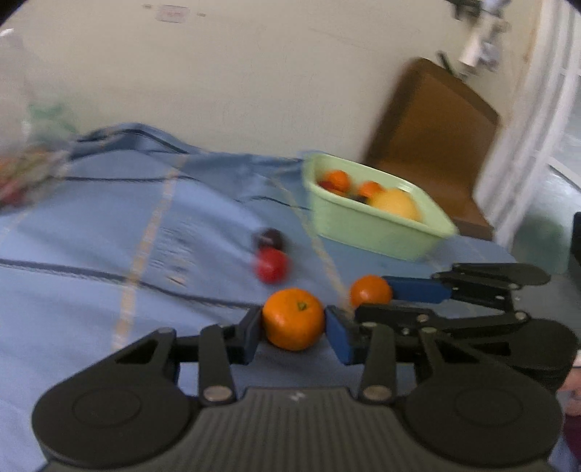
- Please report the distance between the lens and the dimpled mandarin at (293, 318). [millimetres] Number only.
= 135
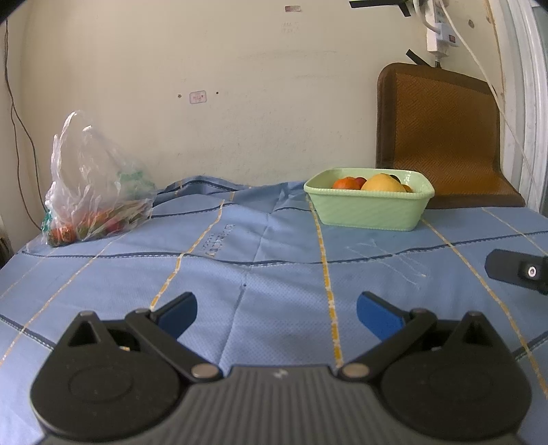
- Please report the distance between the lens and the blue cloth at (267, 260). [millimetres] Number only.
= 262
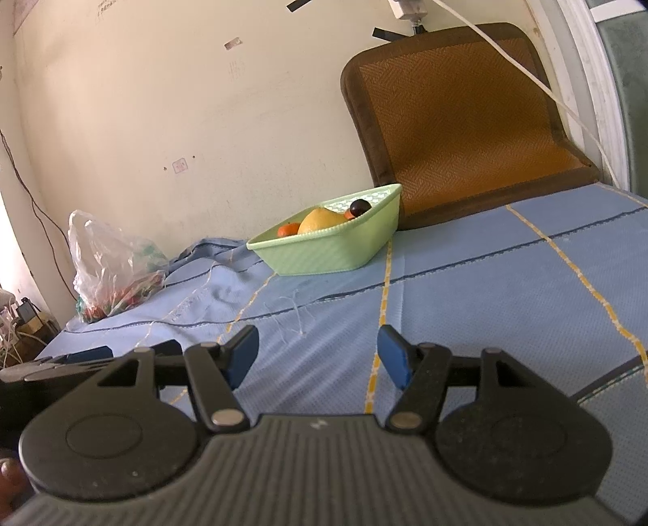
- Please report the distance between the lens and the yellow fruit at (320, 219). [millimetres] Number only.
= 320
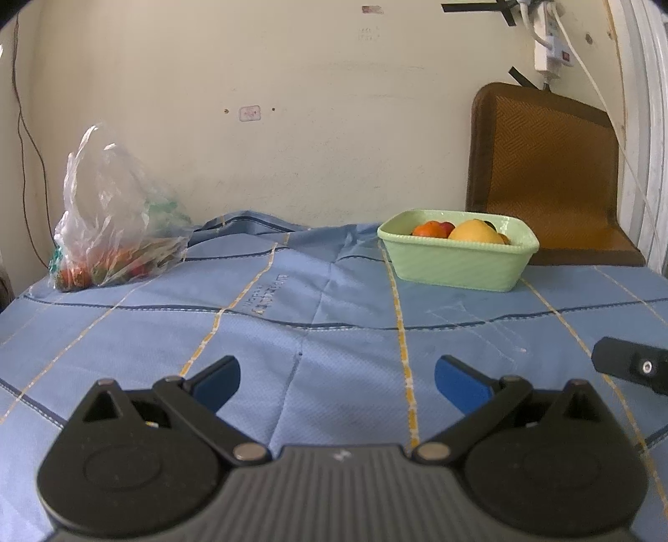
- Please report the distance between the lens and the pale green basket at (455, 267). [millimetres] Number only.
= 289
